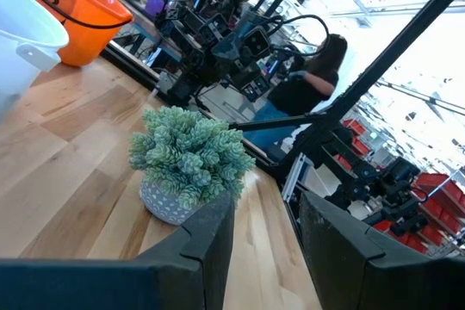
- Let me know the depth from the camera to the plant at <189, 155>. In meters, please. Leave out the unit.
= 0.298
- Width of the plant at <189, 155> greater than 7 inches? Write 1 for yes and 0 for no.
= 0
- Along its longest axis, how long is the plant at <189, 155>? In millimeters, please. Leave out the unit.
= 140
